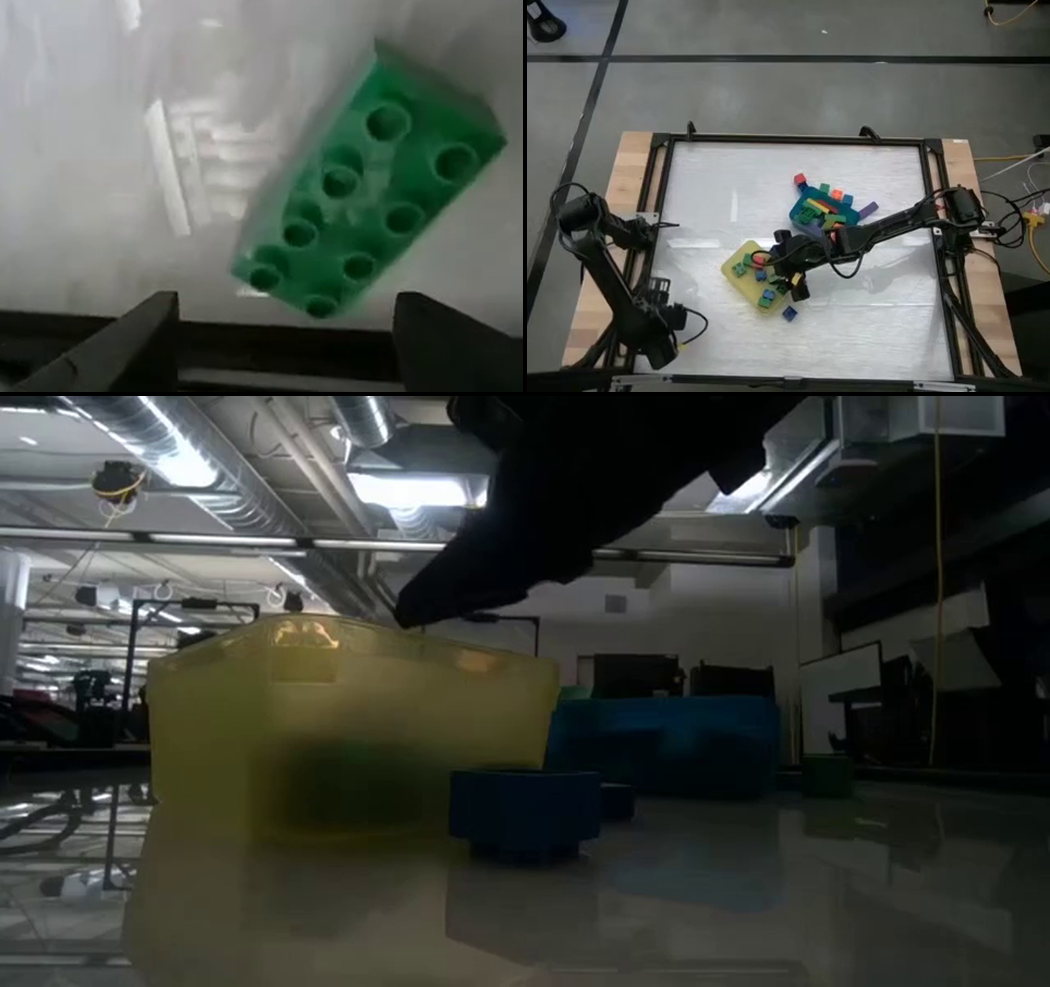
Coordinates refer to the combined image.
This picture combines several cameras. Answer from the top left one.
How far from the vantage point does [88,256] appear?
0.574 ft

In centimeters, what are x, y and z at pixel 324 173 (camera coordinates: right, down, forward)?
(1.4, -0.5, 12.2)

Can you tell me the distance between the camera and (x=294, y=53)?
5.21 inches

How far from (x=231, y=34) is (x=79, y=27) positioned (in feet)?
0.13

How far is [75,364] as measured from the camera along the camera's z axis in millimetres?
70

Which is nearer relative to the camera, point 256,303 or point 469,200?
point 469,200

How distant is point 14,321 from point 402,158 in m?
0.15

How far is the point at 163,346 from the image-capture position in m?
0.09

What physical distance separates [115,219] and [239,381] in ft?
0.22

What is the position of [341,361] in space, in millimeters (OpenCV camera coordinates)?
(26, 54, 173)

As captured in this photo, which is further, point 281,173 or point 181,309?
point 181,309

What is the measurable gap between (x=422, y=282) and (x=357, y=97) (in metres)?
0.07

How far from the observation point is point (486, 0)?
12.2 cm

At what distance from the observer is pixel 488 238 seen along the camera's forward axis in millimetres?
153

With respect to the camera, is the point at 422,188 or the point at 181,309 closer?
the point at 422,188

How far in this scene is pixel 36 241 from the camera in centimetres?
17.4

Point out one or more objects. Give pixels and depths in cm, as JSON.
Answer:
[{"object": "long green block", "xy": [367, 204], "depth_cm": 12.8}]

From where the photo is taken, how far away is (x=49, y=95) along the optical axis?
14.6 centimetres
